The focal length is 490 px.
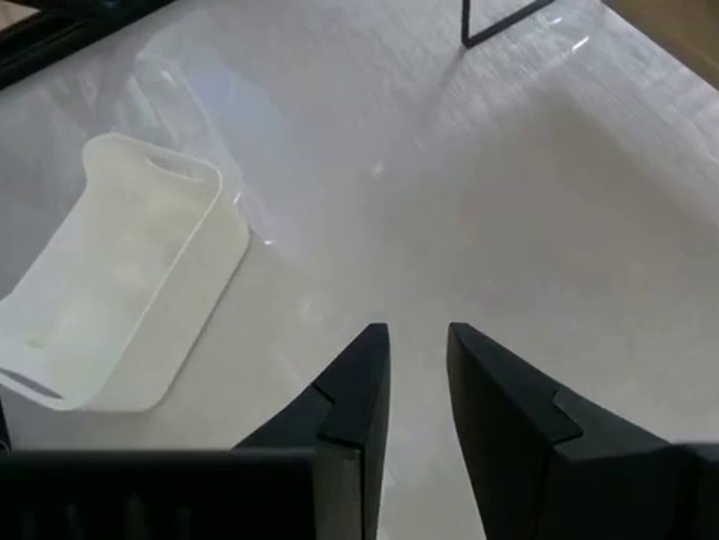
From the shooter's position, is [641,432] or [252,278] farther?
[252,278]

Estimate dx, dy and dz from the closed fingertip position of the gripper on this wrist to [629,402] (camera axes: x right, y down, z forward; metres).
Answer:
(0.178, 0.077, 0.230)

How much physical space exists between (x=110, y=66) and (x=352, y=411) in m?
0.651

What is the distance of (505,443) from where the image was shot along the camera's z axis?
0.073 m

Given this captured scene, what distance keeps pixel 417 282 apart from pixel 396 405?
0.331ft

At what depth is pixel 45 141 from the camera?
1.821 ft

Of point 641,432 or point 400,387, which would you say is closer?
point 641,432

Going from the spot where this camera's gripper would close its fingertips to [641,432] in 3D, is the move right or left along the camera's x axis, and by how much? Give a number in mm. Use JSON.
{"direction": "right", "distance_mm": 21}

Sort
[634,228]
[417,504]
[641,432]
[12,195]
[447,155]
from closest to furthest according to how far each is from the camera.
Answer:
[641,432] → [417,504] → [634,228] → [447,155] → [12,195]

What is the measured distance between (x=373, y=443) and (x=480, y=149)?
414mm

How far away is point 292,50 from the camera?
543 millimetres

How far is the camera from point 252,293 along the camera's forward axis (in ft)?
1.399

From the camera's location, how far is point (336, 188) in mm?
457

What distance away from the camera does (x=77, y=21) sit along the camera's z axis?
60.9cm

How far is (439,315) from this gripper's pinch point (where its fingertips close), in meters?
0.285

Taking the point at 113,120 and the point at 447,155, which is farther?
the point at 113,120

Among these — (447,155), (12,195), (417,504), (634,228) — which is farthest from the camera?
(12,195)

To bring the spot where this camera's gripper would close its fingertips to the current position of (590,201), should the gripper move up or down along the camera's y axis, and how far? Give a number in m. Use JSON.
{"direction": "up", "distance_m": 0.077}

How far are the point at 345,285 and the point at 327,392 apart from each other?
341mm

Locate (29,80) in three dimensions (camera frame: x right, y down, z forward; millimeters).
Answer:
(-399, -229, 603)

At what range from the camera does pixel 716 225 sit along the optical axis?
0.377 metres

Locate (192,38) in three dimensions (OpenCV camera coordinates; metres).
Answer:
(-0.196, -0.273, 0.580)

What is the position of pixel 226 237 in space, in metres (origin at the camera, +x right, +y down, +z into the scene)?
(-0.107, -0.026, 0.400)

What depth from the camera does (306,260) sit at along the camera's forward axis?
43.0cm

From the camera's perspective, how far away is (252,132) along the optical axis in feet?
1.653

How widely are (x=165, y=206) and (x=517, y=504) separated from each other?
18.24 inches

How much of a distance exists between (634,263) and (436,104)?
0.235 metres
